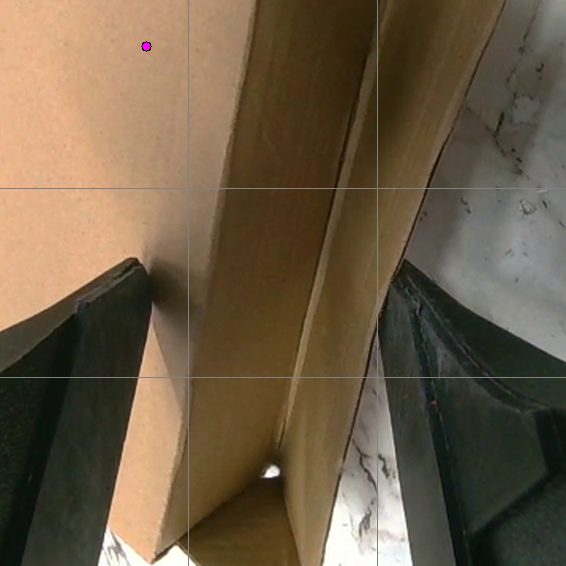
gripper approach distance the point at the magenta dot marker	1.1 inches
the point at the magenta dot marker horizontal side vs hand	left
